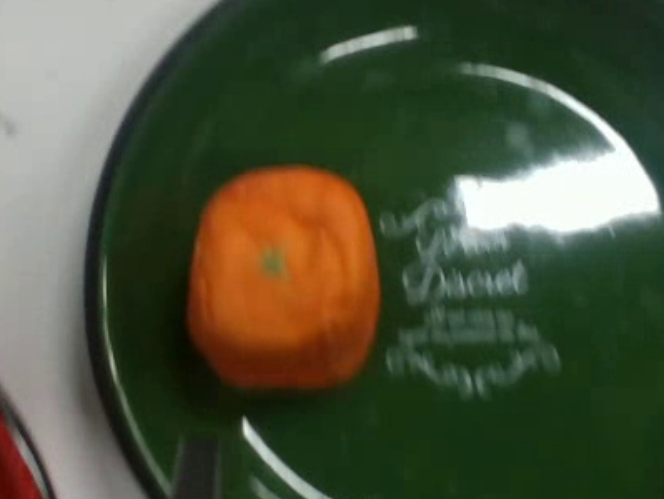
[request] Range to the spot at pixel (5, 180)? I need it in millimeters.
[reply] About 324 millimetres.
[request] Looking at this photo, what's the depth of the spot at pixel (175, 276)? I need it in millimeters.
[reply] Depth: 307 millimetres.
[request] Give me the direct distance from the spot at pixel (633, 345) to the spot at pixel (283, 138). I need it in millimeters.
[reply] Best guess: 127 millimetres.
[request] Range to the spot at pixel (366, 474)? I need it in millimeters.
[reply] It's about 305 millimetres away.
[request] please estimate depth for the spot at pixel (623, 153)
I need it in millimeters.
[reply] 333 millimetres or so.
